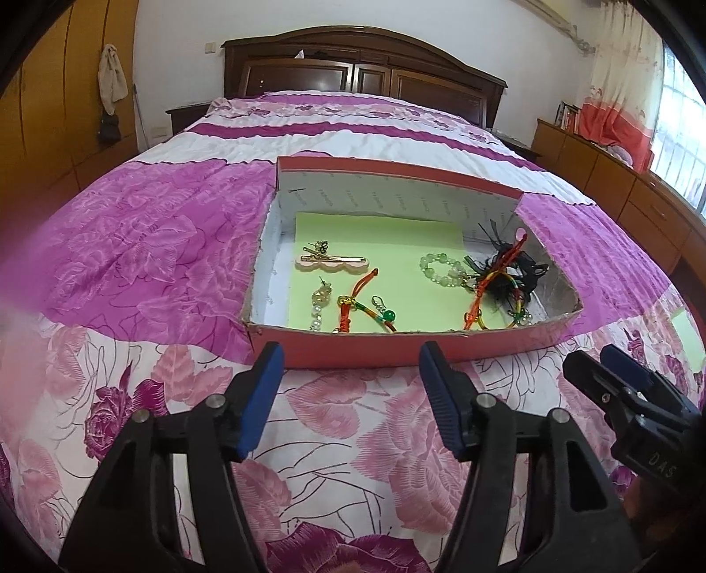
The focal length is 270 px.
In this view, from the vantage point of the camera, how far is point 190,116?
1267 mm

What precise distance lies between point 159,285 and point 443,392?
249 millimetres

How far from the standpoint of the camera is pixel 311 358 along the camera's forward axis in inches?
6.40

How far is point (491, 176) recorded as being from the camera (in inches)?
22.69

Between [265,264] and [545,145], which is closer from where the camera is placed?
[265,264]

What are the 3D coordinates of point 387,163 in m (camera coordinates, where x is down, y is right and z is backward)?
(-0.111, 0.036, -0.236)

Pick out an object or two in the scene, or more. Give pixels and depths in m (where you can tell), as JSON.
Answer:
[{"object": "pale green bead bracelet", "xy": [441, 267]}, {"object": "pale green sheet", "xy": [397, 300], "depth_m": 0.228}, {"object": "pearl earring", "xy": [319, 304], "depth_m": 0.213}, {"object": "shallow red cardboard box", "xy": [375, 351], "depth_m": 0.158}, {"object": "pink hair clip", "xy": [332, 262], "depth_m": 0.243}]

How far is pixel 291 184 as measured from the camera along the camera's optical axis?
24.5 centimetres

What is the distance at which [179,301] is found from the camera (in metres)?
0.197

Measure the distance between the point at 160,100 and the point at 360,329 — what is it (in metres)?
2.371

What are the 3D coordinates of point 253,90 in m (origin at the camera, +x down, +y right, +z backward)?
(-1.256, -0.618, -1.368)

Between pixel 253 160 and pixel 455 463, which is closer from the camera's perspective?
pixel 455 463

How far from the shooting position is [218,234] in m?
0.266

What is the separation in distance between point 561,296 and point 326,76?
182.1cm

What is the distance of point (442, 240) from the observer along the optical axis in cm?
29.4

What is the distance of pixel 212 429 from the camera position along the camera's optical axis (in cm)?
6.1

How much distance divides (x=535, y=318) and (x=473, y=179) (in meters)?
0.156

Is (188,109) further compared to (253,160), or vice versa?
(188,109)
